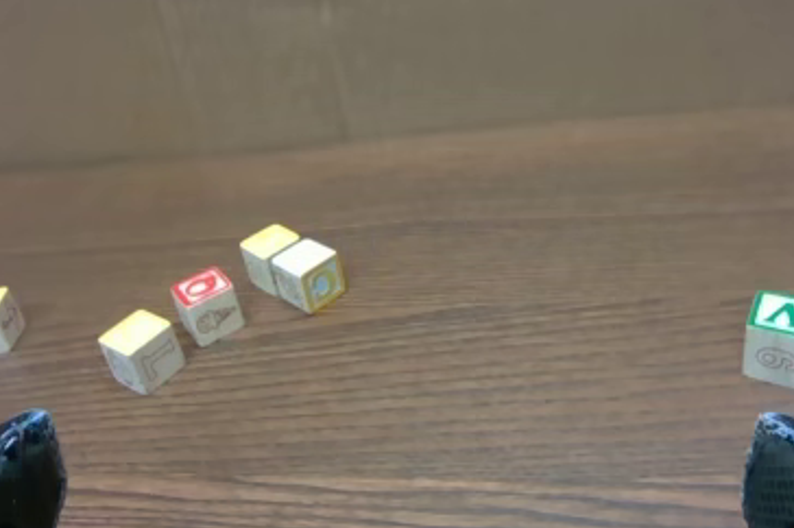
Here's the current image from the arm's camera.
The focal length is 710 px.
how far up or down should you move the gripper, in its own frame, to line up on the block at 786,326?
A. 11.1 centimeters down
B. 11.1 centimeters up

A

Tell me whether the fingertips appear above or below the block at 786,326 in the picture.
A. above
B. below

B

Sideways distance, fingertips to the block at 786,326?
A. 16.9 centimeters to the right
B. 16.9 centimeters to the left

A

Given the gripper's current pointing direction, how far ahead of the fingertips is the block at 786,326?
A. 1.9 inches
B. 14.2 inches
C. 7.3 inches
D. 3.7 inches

C

